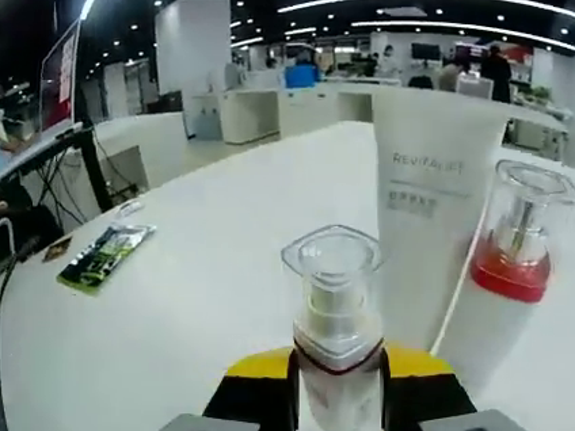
| pixel (510, 316) vs pixel (384, 34) farther | pixel (384, 34) |
| pixel (540, 320) vs pixel (341, 395) farther | pixel (540, 320) |
| pixel (446, 42) vs pixel (558, 107) farther | pixel (446, 42) |
| depth at pixel (471, 174) | 97 mm |
